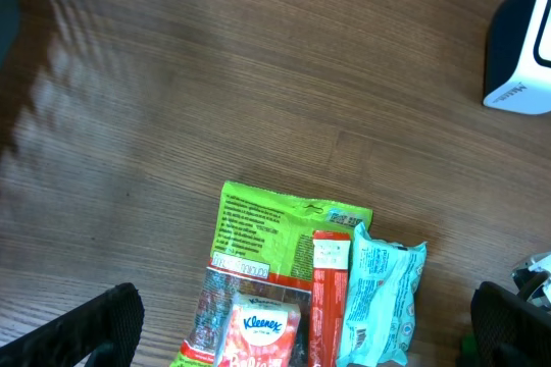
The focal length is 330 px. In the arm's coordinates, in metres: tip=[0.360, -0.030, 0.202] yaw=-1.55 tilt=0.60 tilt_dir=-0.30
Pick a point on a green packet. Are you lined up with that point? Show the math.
Green packet: pixel (278, 220)
Where the gripper would land if it went straight down: (258, 248)
Error right in the picture ≈ 0.015 m
Error up in the picture ≈ 0.024 m
Picture right, in the arm's axes = (cos(yaw), sin(yaw)) = (cos(-1.55), sin(-1.55)) = (0.021, -1.000)
Picture up, in the arm's axes = (-sin(yaw), cos(yaw)) = (1.000, 0.021)
Move = error right × picture right + error up × picture up = 0.015 × (0.021, -1.000) + 0.024 × (1.000, 0.021) = (0.024, -0.014) m
Goal = tip + move = (0.360, -0.030) + (0.024, -0.014) = (0.384, -0.044) m
Distance to move = √(0.024² + (-0.014)²) = 0.028 m
Lined up (within 0.02 m)? 0.028 ≥ 0.02, so no
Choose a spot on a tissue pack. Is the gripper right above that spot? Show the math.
Tissue pack: pixel (259, 326)
Where the gripper would land if it went straight down: (258, 248)
Error right in the picture ≈ -0.001 m
Error up in the picture ≈ -0.054 m
Picture right, in the arm's axes = (cos(yaw), sin(yaw)) = (cos(-1.55), sin(-1.55)) = (0.021, -1.000)
Picture up, in the arm's axes = (-sin(yaw), cos(yaw)) = (1.000, 0.021)
Move = error right × picture right + error up × picture up = -0.001 × (0.021, -1.000) + (-0.054) × (1.000, 0.021) = (-0.054, 0.000) m
Goal = tip + move = (0.360, -0.030) + (-0.054, 0.000) = (0.306, -0.030) m
Distance to move = √((-0.054)² + 0.000²) = 0.054 m
Lined up (within 0.02 m)? 0.054 ≥ 0.02, so no
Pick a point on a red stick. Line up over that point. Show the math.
Red stick: pixel (329, 291)
Where the gripper would land if it went straight down: (258, 248)
Error right in the picture ≈ 0.059 m
Error up in the picture ≈ -0.036 m
Picture right, in the arm's axes = (cos(yaw), sin(yaw)) = (cos(-1.55), sin(-1.55)) = (0.021, -1.000)
Picture up, in the arm's axes = (-sin(yaw), cos(yaw)) = (1.000, 0.021)
Move = error right × picture right + error up × picture up = 0.059 × (0.021, -1.000) + (-0.036) × (1.000, 0.021) = (-0.035, -0.060) m
Goal = tip + move = (0.360, -0.030) + (-0.035, -0.060) = (0.325, -0.090) m
Distance to move = √((-0.035)² + (-0.060)²) = 0.069 m
Lined up before the move (within 0.02 m)? 0.069 ≥ 0.02, so no
